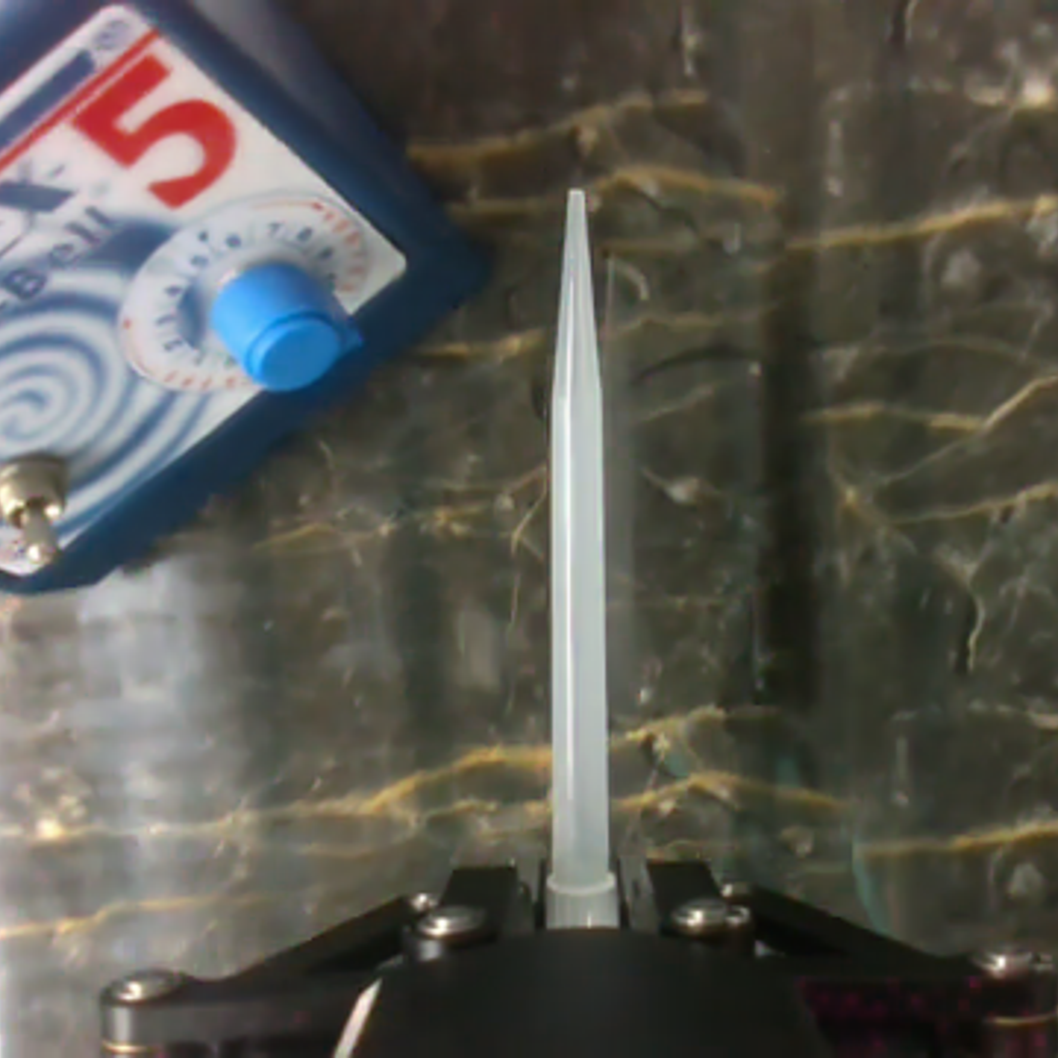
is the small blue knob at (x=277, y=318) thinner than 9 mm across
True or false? False.
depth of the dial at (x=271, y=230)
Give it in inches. 9.5 in.
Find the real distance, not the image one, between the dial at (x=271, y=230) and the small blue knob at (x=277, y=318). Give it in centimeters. 1.7 cm.
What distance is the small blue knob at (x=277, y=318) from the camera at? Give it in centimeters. 23.9 cm.
